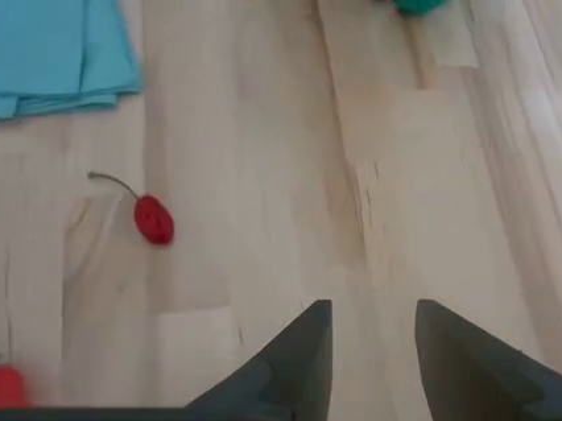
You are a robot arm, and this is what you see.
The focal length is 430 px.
If the image is split into two equal columns numbered 0 and 1 from the right, which holds the stem at [115, 180], column 0 or column 1?
Column 1.
Moving the folded light-blue cloth at [27, 53] away from the photo's centre by pulling: which side is the puller on, left or right?
Left.
